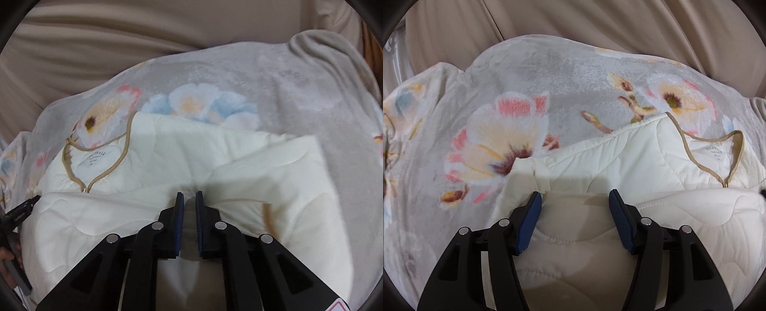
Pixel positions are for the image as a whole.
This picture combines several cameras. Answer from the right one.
In three-dimensional space, how far apart are the point at (665, 106) and the large pink-tipped cream flower near (502, 141)? Answer in a sentence. -> It's about 0.230 metres.
Estimate how far the point at (563, 35) lies from the point at (466, 177) in the physical scene. Tell me briefly. -> ~0.327 metres
For the point at (563, 35) and the large pink-tipped cream flower near (502, 141), whose distance to the camera is larger? Answer in a sentence. -> My answer is the point at (563, 35).
What's the difference between how far the point at (571, 86) is and how far the point at (524, 127) is from the camera? Tell me briefly. -> By about 0.037 metres.
Calculate the distance from the point at (547, 228) to the point at (524, 127). Tell me briefly. -> Straight line: 0.121 metres.
Work out how far the point at (526, 176) is from the camera's viewpoint. Tell me briefly. -> Estimated at 0.132 metres.
How far into the scene is the point at (466, 177), counting from the camera? Tell me briefly. -> Around 0.138 metres.
